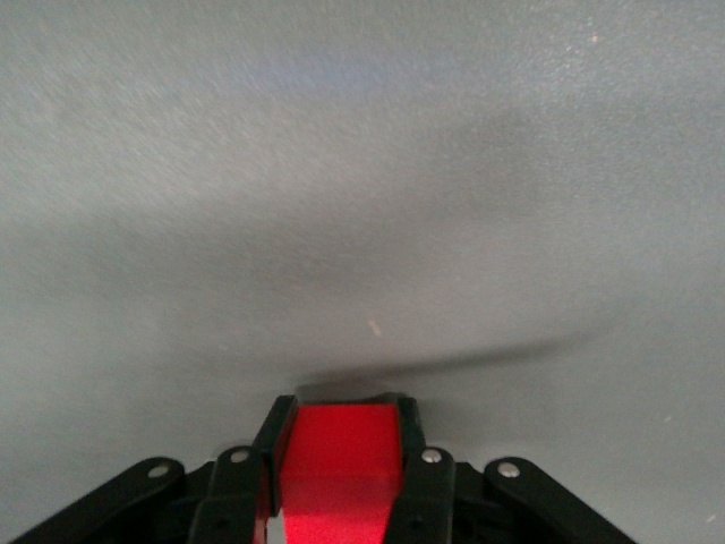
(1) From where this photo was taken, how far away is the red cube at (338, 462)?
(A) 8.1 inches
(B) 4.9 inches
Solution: B
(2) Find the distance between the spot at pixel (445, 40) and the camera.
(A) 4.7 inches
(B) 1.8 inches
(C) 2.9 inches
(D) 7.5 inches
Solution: A
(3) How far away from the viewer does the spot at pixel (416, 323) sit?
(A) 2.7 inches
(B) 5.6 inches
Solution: B
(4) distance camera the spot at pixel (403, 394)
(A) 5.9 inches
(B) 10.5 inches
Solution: A
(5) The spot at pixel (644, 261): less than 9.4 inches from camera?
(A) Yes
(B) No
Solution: A
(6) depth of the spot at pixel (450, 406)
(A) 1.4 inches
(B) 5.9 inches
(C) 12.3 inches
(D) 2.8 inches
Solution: B
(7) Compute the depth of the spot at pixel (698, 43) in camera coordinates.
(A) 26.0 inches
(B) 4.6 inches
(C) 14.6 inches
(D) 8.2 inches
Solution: B
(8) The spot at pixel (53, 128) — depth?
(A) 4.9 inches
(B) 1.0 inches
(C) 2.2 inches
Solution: A
